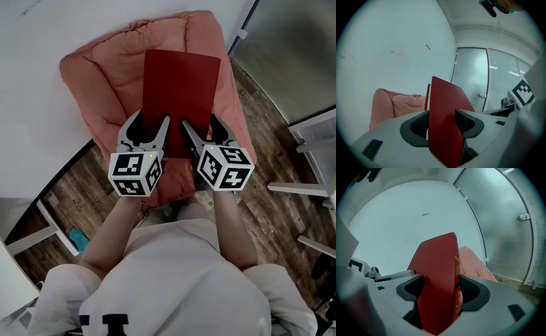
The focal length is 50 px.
Comparing the red cover at (446, 121) with the surface at (461, 56), the object at greater depth is the surface at (461, 56).
The distance between the lens and the surface at (445, 76) is 0.98 m.
The surface at (445, 76) lies at a distance from the red cover at (446, 121) of about 0.92 m.
The surface at (431, 39) lies at roughly 0.50 m from the camera.
The surface at (431, 56) lies at a distance from the surface at (465, 44) of about 1.40 m.
The distance from the camera to the surface at (459, 57) comes out to 1.27 m.
